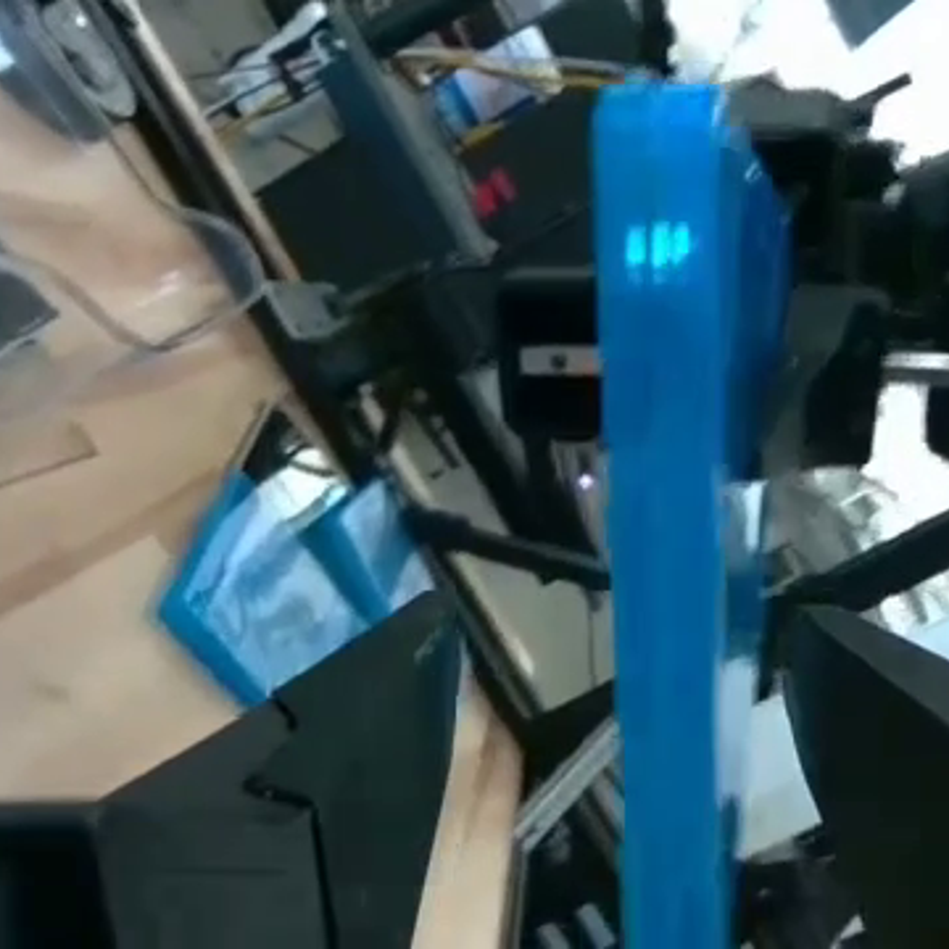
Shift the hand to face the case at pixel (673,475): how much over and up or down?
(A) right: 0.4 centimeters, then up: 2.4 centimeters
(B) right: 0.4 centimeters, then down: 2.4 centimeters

(A) right: 0.4 centimeters, then up: 2.4 centimeters

